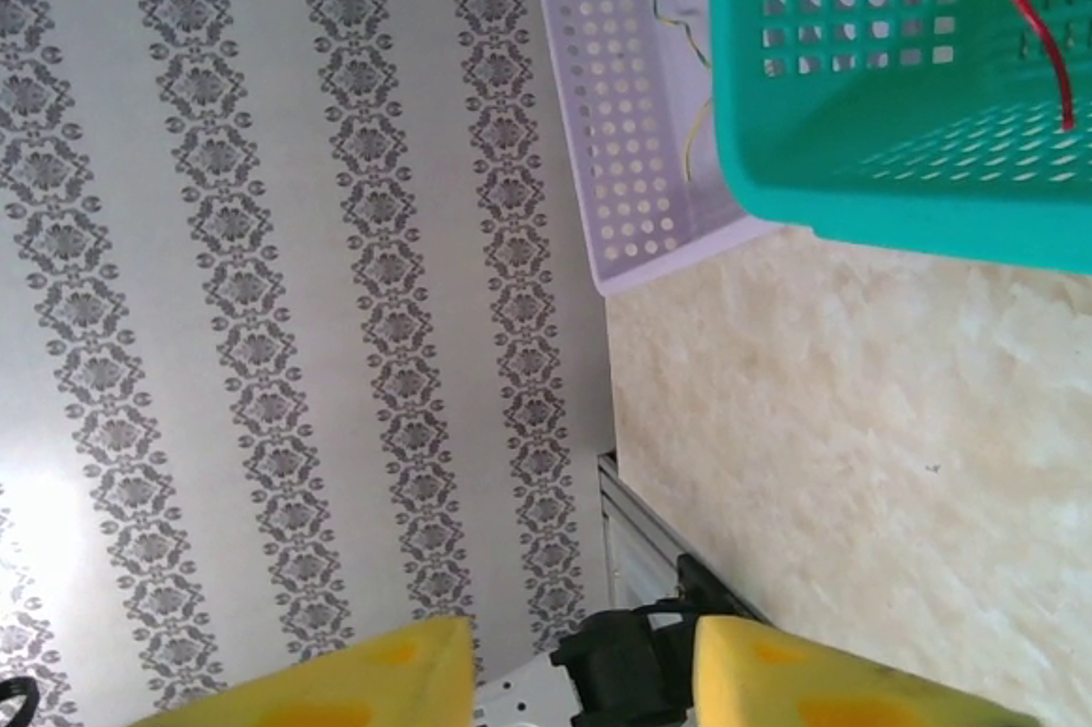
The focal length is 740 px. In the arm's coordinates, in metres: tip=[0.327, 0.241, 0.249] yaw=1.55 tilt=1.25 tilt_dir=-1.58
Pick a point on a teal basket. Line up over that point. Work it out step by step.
Teal basket: pixel (957, 123)
Where the gripper would land: right of the image
Offset right in the image ≈ -0.157 m
Offset up in the image ≈ 0.036 m
Image right, in the arm's axes = (cos(yaw), sin(yaw)) = (cos(1.55), sin(1.55)) = (0.021, 1.000)
Image up, in the arm's axes = (-sin(yaw), cos(yaw)) = (-1.000, 0.021)
Move = offset right × image right + offset up × image up = -0.157 × (0.021, 1.000) + 0.036 × (-1.000, 0.021) = (-0.039, -0.156) m
Target = tip + move = (0.327, 0.241) + (-0.039, -0.156) = (0.288, 0.085) m
Distance to move = √((-0.039)² + (-0.156)²) = 0.161 m
Lined up already (within 0.02 m)? 0.161 ≥ 0.02, so no
